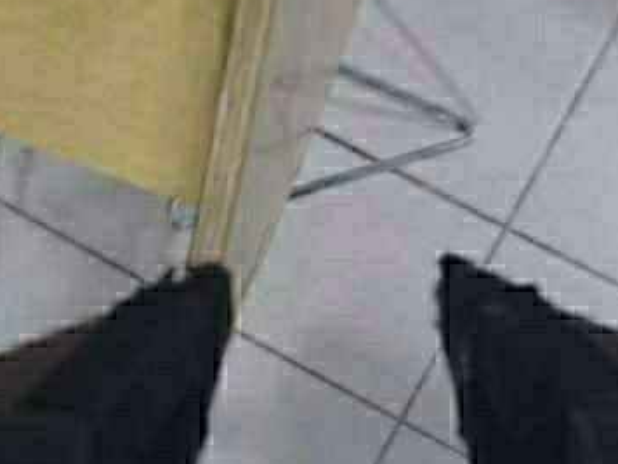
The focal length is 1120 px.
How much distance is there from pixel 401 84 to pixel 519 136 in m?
0.13

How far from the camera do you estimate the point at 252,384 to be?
1344 millimetres

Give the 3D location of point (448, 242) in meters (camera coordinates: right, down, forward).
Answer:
(0.146, 0.011, 1.173)

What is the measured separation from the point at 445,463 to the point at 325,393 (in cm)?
16.0

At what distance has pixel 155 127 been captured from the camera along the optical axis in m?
0.74

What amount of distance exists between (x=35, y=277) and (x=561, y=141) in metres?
0.66

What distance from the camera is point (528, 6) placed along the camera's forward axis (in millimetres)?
1025

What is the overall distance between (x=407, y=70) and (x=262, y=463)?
55.7 cm

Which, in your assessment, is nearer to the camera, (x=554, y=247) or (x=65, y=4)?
(x=65, y=4)

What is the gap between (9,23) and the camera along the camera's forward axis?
0.71m

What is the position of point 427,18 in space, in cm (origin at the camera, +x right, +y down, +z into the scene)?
(11.3, -20.3, 106.2)

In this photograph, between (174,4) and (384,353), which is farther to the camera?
(384,353)

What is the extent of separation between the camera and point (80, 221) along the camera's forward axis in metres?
1.32

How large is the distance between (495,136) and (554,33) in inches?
4.73

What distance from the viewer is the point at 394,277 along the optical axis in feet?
3.97

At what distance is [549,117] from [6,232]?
0.67 metres

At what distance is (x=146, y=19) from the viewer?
0.71 m

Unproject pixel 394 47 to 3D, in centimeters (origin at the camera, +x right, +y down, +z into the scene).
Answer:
(8.3, -17.8, 108.7)

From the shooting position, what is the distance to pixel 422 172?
1141 mm

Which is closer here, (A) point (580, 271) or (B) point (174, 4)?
(B) point (174, 4)

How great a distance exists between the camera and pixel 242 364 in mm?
1337
